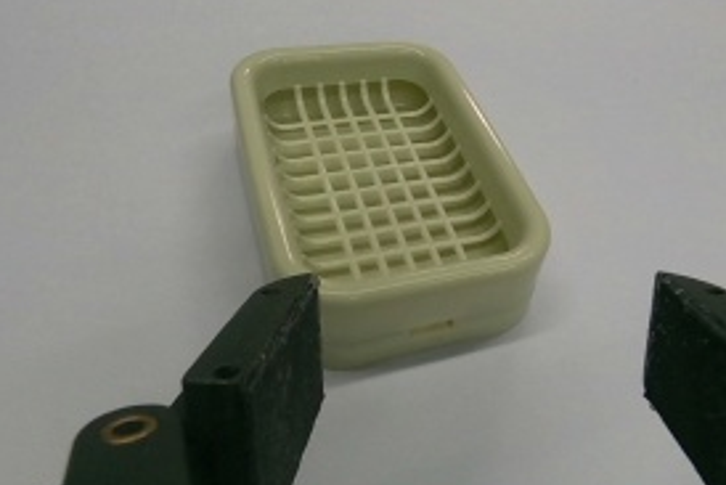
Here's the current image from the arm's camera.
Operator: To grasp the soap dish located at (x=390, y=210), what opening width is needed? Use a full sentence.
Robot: The estimated width of the soap dish located at (x=390, y=210) is 8.5cm.
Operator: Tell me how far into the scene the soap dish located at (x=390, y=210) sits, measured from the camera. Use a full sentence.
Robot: Seen from the camera, the soap dish located at (x=390, y=210) lies at a depth of 19.3cm.
